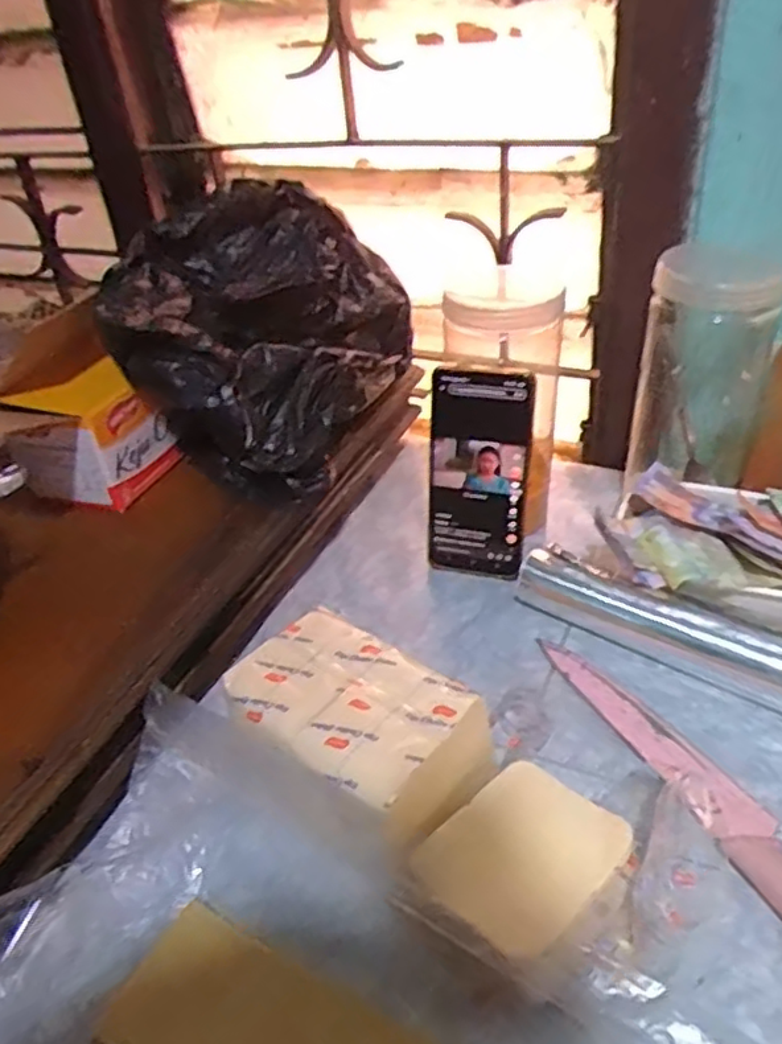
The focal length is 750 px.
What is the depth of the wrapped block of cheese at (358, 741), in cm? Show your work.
Edge pixels: (268, 638), (471, 795)
True span parallel to the image plane ≈ 15.1 cm
Span in the image = √((471 - 268)² + (795 - 638)²) = 257 px
Depth = focal length × true span / span in the image = 750 × 15.1 / 257 = 44.1 cm
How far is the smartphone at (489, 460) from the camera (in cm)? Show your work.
Edge pixels: (484, 370), (470, 573)
True span parallel to the image plane ≈ 15.7 cm
Span in the image = √((484 - 470)² + (573 - 370)²) = 203 px
Depth = focal length × true span / span in the image = 750 × 15.7 / 203 = 58.0 cm
